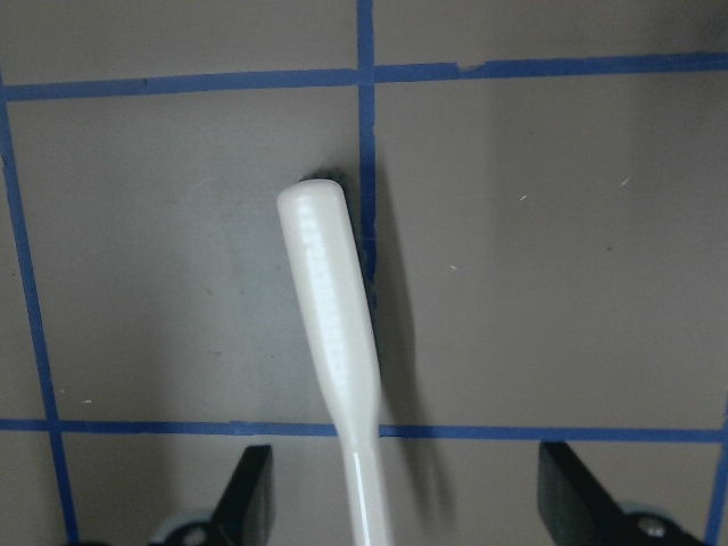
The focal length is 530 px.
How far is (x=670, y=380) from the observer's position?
13.91 inches

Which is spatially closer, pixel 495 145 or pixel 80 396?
pixel 495 145

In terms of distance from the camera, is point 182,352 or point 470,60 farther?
point 182,352

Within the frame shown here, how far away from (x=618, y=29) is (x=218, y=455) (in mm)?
387

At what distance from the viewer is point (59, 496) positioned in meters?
0.412

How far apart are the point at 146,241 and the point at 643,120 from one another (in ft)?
1.069

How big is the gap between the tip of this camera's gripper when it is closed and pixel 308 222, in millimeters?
159

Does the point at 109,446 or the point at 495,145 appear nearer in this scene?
the point at 495,145

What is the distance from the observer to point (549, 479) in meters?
0.140

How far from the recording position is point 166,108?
13.22 inches

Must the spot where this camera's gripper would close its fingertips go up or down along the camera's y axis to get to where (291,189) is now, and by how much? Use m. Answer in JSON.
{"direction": "up", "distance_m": 0.104}

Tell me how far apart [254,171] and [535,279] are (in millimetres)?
195

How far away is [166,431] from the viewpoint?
391 mm

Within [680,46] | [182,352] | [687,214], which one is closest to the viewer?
[680,46]

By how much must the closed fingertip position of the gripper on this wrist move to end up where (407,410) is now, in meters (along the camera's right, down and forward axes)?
(0.018, 0.038, 0.212)

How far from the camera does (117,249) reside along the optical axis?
14.19 inches

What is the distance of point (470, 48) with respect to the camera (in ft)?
1.032

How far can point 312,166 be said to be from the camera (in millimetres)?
338

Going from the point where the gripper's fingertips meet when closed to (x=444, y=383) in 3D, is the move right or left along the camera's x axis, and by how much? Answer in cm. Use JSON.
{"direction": "right", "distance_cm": 4.2}

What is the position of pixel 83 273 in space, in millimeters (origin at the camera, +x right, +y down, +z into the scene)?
(-196, -1, 367)

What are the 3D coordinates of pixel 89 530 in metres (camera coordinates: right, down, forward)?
(-0.219, 0.204, 0.417)

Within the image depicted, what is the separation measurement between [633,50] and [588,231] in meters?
0.108

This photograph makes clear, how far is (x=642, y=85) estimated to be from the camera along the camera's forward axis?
1.024 ft

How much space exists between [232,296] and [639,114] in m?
0.283

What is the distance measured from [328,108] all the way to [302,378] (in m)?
0.183

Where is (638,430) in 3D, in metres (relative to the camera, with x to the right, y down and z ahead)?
(0.188, 0.108, 0.363)

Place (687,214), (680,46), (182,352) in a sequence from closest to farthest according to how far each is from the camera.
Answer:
(680,46) → (687,214) → (182,352)
